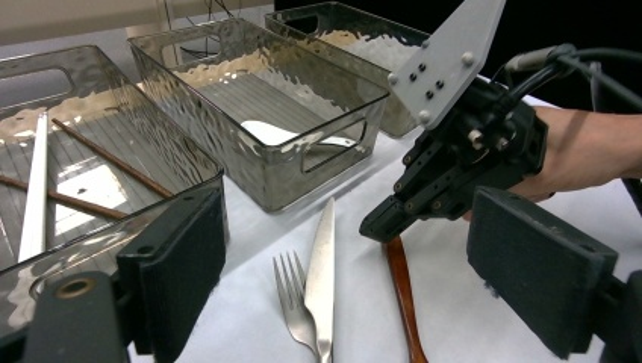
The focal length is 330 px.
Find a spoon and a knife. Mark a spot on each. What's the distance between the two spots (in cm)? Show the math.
Spoon: at (268, 132), depth ~ 35.4 cm
Knife: at (320, 282), depth ~ 23.6 cm
Difference in the image plane ~ 13.7 cm
Depth difference = 35.4 - 23.6 = 11.8 cm
Total distance = sqrt(difference in the image plane**2 + depth difference**2) = sqrt(13.7**2 + 11.8**2) = 18.1 cm
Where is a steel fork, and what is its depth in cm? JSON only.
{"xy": [300, 321], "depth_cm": 22.6}
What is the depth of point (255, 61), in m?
0.469
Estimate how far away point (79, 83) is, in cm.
35.2
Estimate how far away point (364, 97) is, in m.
0.350
